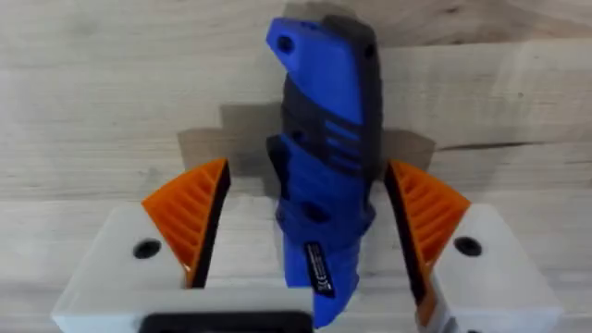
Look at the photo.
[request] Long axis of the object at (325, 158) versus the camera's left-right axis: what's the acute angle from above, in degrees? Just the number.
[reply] 85
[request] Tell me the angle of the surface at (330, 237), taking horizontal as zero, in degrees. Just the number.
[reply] 9
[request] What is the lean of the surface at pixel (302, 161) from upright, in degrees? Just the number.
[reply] 69
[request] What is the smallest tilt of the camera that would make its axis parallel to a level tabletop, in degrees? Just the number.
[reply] 55
